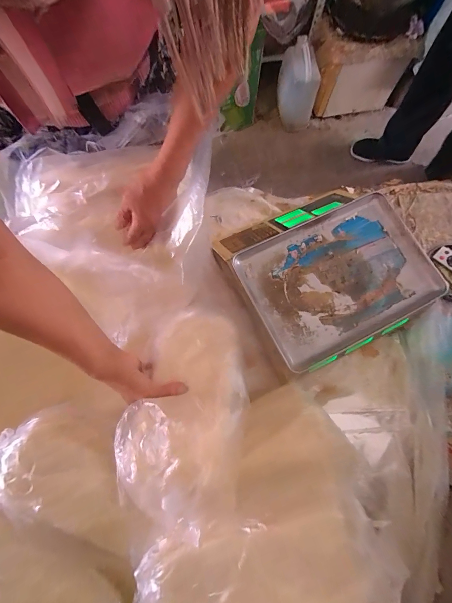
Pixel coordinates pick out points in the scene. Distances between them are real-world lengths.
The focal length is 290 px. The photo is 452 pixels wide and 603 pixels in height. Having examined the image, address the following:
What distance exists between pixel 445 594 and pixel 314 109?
4.951 feet

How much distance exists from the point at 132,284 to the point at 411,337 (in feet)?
1.769

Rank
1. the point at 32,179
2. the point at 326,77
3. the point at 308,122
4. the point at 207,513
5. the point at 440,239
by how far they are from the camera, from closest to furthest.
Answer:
the point at 207,513 → the point at 32,179 → the point at 440,239 → the point at 326,77 → the point at 308,122

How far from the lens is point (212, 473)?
36.2 cm

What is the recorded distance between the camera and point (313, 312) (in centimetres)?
50.6

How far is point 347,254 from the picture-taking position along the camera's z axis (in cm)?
53.7

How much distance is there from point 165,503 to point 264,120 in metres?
1.461

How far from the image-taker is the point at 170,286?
0.512 meters

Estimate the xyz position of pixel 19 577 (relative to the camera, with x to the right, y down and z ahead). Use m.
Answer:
(-0.281, 0.374, 0.389)

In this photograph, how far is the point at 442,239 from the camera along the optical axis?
678 mm

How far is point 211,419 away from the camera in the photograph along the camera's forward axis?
39.1 centimetres

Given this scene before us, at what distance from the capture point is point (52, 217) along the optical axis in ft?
1.194

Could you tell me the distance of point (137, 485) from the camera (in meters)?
0.375

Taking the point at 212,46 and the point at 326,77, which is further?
the point at 326,77

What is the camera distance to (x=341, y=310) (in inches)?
19.96

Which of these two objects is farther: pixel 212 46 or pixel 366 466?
pixel 366 466

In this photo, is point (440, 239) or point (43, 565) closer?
point (43, 565)

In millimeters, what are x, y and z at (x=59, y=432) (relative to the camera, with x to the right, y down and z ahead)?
(-261, 205, 450)

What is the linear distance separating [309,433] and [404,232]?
41.0cm

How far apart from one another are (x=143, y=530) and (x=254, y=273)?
0.423 m

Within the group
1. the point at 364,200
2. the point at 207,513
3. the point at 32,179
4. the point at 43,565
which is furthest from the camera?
the point at 364,200

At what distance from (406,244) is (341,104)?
0.984 m

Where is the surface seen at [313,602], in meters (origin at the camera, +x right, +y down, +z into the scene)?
(0.098, 0.337, 0.321)
